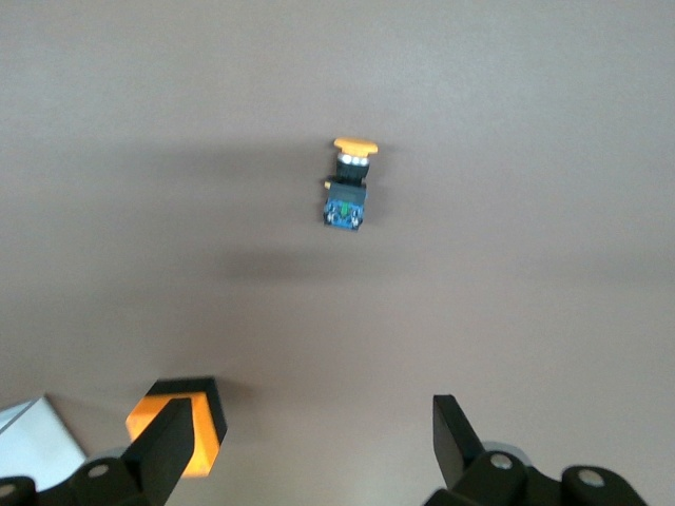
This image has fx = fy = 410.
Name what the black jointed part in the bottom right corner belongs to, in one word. Gripper
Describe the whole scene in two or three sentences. A plain grey surface fills most of the view, with a small part with a yellow cap, a dark middle and a blue end above the centre. At the lower left are an orange and black block and a white object cut off by the edge. Two black gripper fingers reach in from the bottom corners.
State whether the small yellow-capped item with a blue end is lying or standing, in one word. Lying
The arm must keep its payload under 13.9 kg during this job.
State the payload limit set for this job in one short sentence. The payload limit is 13.9 kg.
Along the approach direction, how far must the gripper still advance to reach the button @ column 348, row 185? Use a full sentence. The remaining forward travel before the fingers are even with the button @ column 348, row 185 is 0.207 m.
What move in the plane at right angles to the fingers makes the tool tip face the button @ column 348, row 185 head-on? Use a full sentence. The gripper is lined up with the button @ column 348, row 185 once it moves 0.020 m to the right and 0.097 m up.
